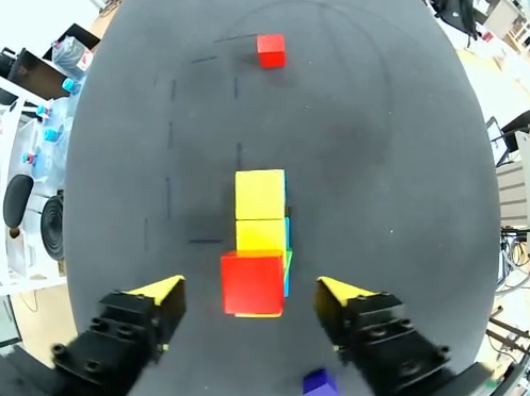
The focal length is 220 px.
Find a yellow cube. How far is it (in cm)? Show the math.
Position in the image: (258, 188)
Opposite edges: (236, 194), (285, 194)
Span in the image = 285 − 236 = 49 px
True span ≈ 3.0 cm
Distance = focal length × true span ÷ span in the image = 220 × 3.0 ÷ 49 = 13.5 cm
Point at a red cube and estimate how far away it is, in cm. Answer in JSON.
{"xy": [271, 45], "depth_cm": 21.3}
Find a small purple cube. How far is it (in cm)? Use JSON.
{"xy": [316, 380], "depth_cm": 17.8}
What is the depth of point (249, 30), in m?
0.255
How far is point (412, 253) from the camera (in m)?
0.194
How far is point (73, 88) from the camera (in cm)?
75.7
